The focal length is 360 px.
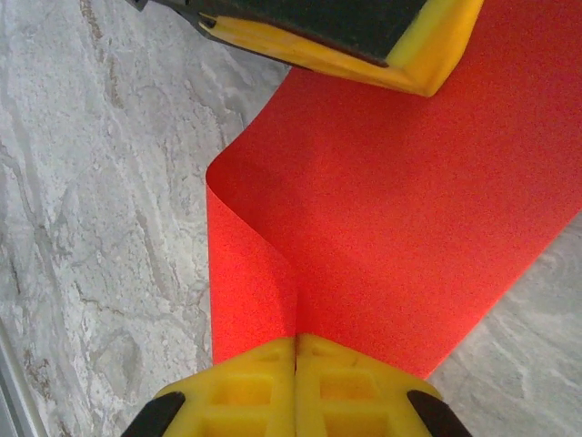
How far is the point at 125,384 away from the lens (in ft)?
0.526

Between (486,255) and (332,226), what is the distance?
3.9cm

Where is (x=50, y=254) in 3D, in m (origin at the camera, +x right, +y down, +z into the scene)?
(-0.143, 0.021, 0.208)

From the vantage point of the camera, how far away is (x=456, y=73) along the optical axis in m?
0.091

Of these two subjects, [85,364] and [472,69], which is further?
[85,364]

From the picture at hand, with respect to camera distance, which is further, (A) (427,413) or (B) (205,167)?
(B) (205,167)

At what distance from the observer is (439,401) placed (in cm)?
6.0

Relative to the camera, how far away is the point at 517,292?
8.7 centimetres

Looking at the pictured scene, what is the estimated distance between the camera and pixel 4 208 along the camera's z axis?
0.249m

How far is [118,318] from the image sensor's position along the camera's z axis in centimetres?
16.7

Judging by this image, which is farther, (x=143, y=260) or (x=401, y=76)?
(x=143, y=260)

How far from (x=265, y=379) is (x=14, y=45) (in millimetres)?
333

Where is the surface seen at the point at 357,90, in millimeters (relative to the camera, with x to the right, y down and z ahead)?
(19, -38, 105)

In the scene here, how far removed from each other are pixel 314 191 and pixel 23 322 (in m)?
0.218

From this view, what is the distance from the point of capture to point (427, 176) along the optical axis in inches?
3.51

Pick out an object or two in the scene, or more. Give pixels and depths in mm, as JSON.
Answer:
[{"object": "sheet", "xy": [391, 228], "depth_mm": 92}]

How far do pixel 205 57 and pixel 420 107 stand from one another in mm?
103

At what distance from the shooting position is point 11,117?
25.9 centimetres
